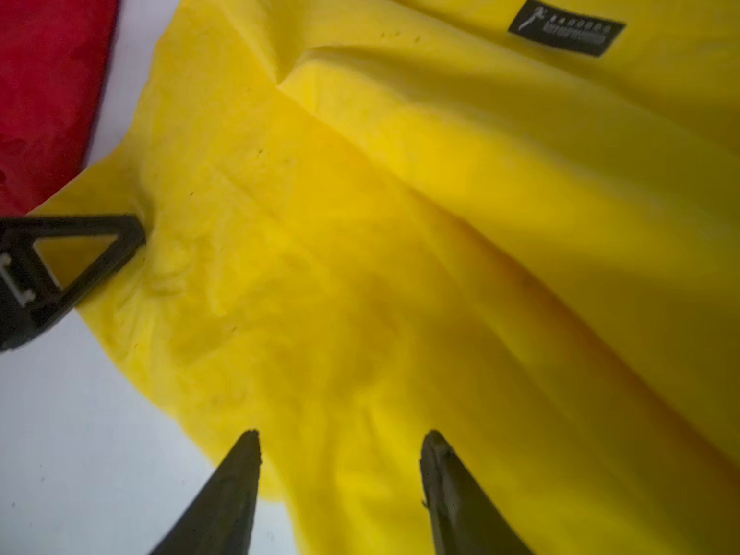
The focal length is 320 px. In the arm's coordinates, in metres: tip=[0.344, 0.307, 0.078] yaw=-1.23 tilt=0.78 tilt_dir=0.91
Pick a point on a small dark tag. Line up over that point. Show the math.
Small dark tag: at (555, 28)
Where the gripper would land: (390, 408)
Offset right in the picture ≈ 0.072 m
Offset up in the picture ≈ 0.143 m
Picture right, in the arm's axes = (cos(yaw), sin(yaw)) = (cos(-1.23), sin(-1.23)) = (0.334, -0.942)
Picture up, in the arm's axes = (-sin(yaw), cos(yaw)) = (0.942, 0.334)
Move = offset right * picture right + offset up * picture up = 0.072 * (0.334, -0.942) + 0.143 * (0.942, 0.334) = (0.159, -0.020) m
Goal = tip + move = (0.344, 0.307) + (0.159, -0.020) = (0.503, 0.287) m
Distance to move = sqrt(0.159^2 + (-0.020)^2) = 0.160 m
Lined up before moving (within 0.02 m)? 0.160 >= 0.02, so no
